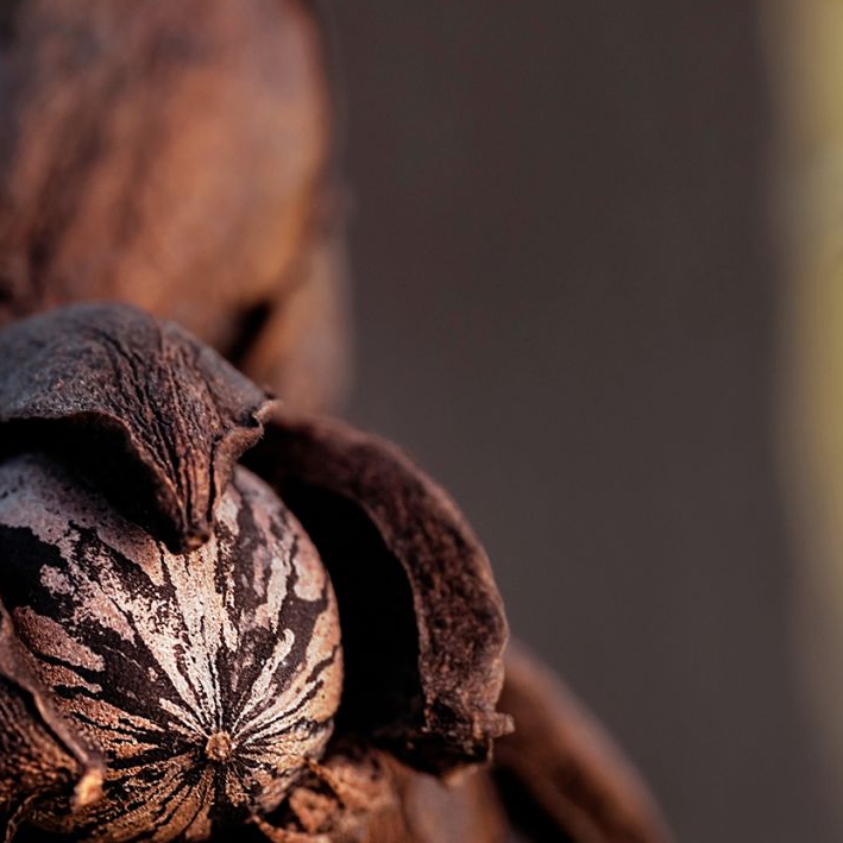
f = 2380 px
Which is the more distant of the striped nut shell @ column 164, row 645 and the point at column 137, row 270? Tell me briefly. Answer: The point at column 137, row 270.
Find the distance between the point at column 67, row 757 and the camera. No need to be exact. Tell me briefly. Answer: Somewhere near 12cm.
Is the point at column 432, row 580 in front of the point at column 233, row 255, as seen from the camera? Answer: Yes
